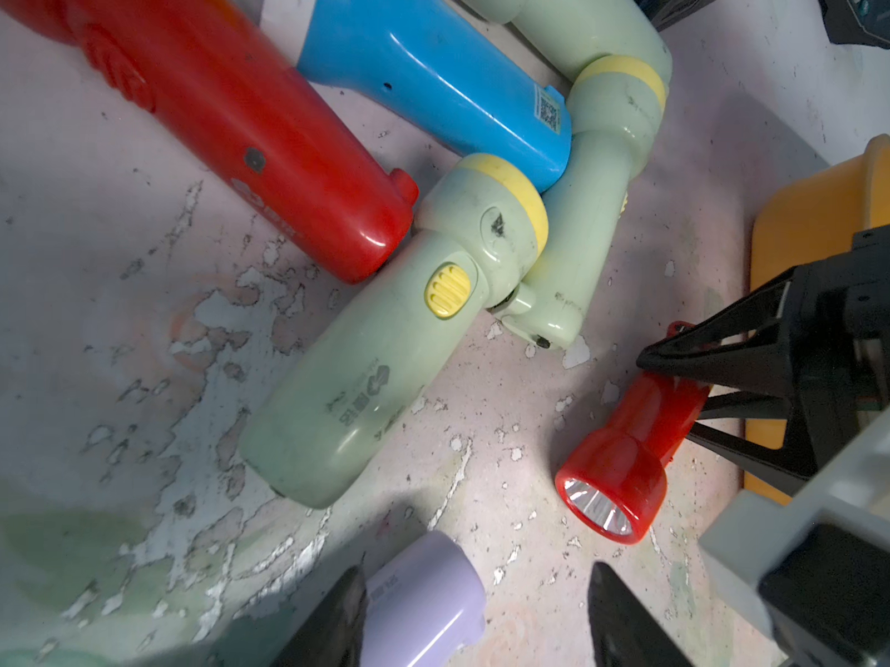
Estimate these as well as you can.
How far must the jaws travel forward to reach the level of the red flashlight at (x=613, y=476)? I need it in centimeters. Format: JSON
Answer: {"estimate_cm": 6.8}
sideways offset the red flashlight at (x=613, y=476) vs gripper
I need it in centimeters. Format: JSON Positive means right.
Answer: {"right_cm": 6.3}
